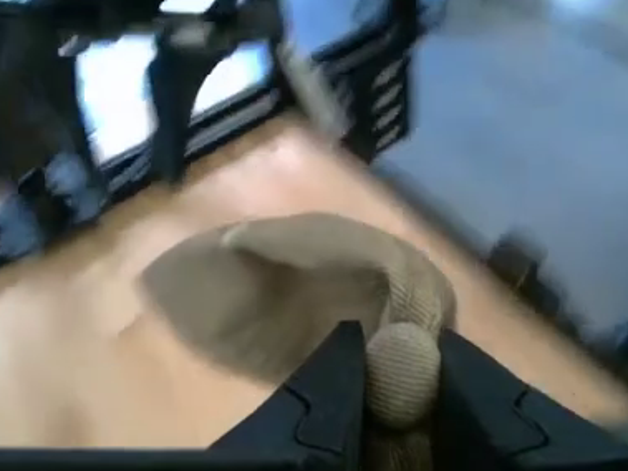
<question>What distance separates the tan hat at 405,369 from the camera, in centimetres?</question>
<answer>8.3</answer>
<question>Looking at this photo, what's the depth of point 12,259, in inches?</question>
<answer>28.0</answer>
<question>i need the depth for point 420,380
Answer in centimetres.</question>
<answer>8.2</answer>
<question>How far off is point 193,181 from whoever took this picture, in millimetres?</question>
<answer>760</answer>
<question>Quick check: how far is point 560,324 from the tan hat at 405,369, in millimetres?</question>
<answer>530</answer>
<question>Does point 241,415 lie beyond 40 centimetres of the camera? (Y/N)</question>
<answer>Y</answer>
